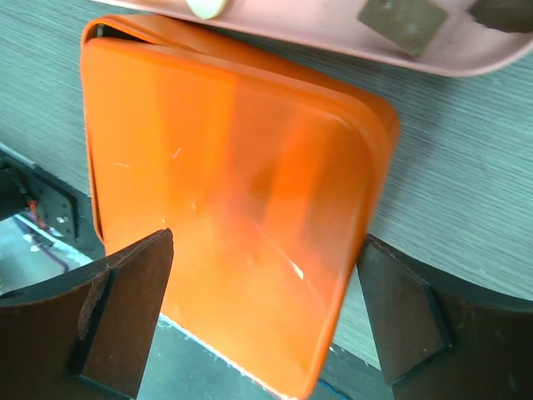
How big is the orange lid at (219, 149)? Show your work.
Real size ≈ 18.8 cm
Edges: (165, 314), (253, 48)
Apparent size = sqrt((253 - 165)^2 + (314 - 48)^2) = 280 px
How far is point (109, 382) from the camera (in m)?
0.092
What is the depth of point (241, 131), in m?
0.144
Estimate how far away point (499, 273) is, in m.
0.195
